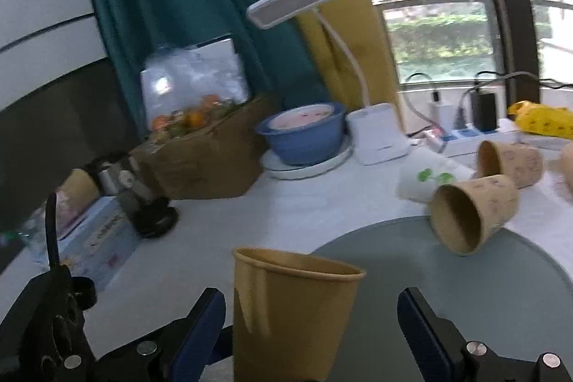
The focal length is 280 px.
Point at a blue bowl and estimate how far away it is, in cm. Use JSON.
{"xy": [314, 142], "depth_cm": 46.4}
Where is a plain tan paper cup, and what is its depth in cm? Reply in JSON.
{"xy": [293, 303], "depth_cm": 11.6}
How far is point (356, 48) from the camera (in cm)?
42.3
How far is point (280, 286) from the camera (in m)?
0.116
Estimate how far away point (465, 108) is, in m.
0.424
